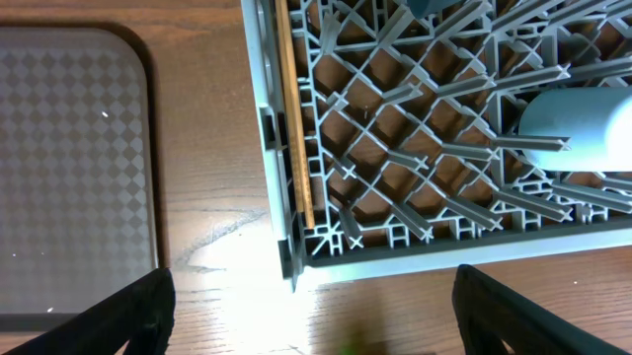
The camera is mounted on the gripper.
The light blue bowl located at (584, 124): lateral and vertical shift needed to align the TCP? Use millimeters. right by 199 and up by 8
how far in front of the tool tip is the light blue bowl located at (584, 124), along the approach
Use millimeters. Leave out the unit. 158
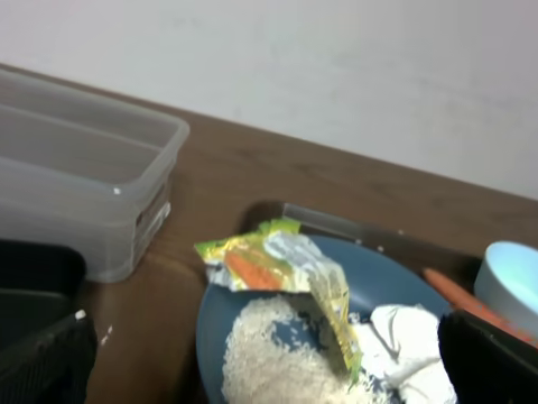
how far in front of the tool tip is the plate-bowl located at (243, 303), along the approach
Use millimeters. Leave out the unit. 148
